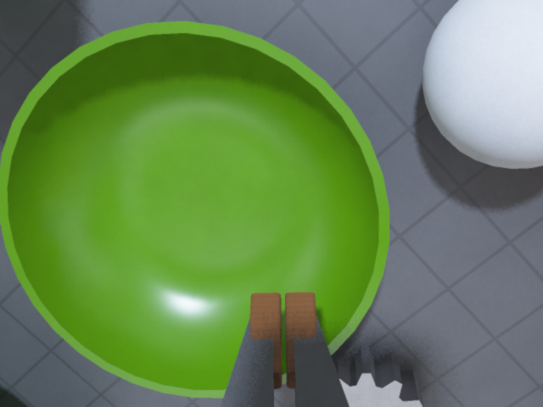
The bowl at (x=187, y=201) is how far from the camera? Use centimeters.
19.3 cm or so.
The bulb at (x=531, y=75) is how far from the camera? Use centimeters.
12.3 cm or so.
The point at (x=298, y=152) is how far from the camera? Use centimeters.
18.0 cm or so.
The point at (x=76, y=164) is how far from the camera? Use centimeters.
18.4 cm or so.
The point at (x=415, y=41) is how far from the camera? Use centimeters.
17.1 cm or so.
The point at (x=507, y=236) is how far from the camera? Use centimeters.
18.6 cm or so.
